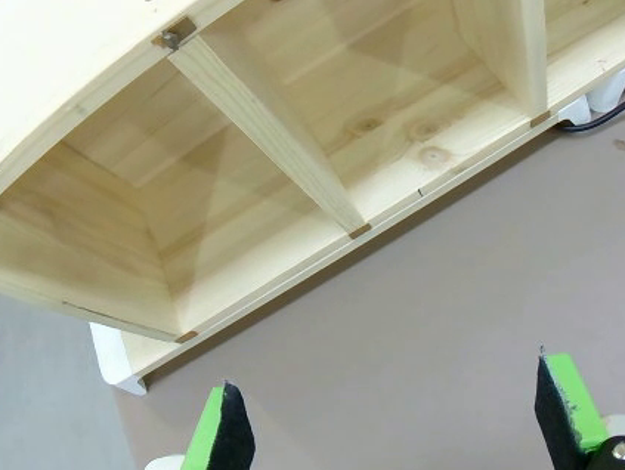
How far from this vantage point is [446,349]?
18.03 inches

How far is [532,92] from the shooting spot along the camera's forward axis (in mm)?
389

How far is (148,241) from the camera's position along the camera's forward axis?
53.0 centimetres

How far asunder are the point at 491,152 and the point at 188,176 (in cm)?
30.4

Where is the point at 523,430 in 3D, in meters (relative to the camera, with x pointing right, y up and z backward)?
(0.177, -0.166, -0.407)

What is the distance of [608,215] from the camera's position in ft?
1.424

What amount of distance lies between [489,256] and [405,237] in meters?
0.084

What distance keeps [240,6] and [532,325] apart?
0.376 m

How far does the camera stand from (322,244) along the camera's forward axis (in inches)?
18.26

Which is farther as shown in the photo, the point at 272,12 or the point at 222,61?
the point at 272,12

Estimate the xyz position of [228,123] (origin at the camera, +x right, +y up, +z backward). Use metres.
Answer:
(-0.088, 0.116, -0.547)

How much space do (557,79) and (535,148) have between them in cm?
8.1

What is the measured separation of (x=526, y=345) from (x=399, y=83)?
10.42 inches

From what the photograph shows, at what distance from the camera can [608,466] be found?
3.06 inches

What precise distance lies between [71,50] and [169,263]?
1.000ft

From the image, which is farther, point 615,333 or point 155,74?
point 155,74

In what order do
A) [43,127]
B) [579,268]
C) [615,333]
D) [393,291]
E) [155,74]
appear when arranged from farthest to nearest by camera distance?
1. [393,291]
2. [155,74]
3. [579,268]
4. [615,333]
5. [43,127]

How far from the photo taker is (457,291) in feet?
1.544

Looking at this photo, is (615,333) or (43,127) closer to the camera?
(43,127)

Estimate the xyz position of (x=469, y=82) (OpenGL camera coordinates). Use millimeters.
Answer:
(141, 139, -457)

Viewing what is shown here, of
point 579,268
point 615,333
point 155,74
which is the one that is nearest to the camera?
point 615,333

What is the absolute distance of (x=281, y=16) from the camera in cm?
45.9

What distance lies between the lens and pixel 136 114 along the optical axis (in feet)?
1.599
